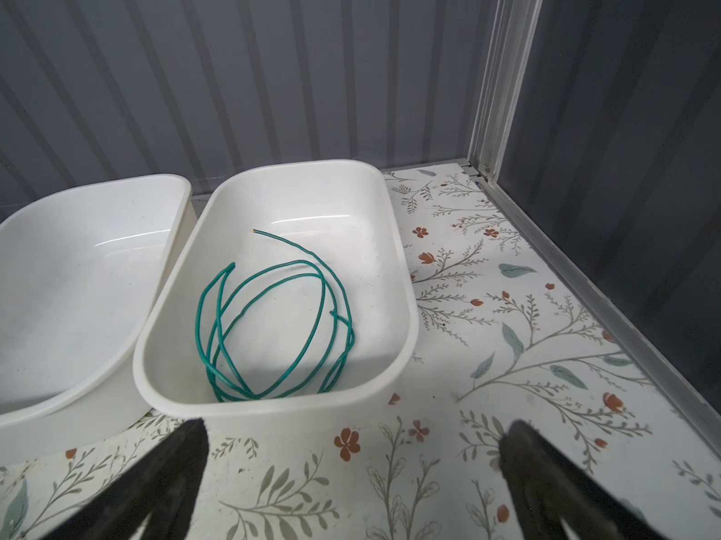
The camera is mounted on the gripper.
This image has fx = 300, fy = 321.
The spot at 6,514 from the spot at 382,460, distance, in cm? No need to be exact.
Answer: 22 cm
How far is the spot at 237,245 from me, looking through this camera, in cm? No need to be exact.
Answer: 30 cm
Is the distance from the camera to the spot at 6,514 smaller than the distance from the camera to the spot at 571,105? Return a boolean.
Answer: True
